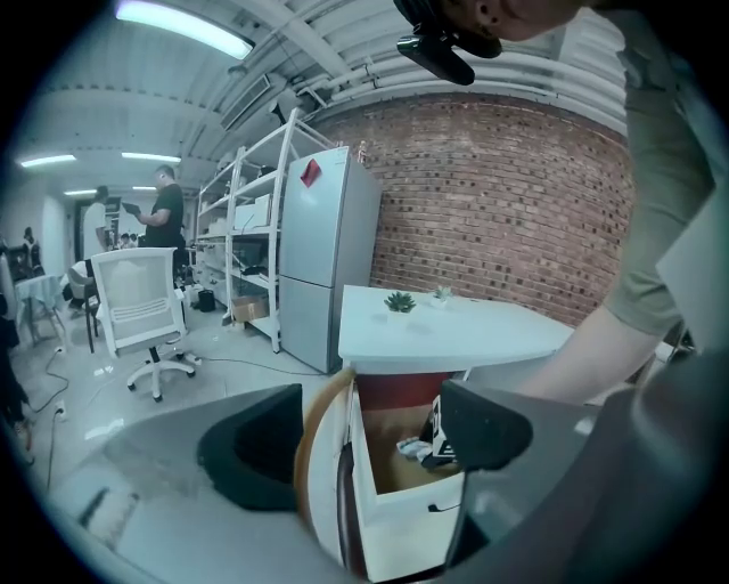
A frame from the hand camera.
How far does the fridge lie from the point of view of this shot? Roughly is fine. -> 1.0m
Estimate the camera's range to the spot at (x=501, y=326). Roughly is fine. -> 0.6m
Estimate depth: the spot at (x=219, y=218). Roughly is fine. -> 1.9m
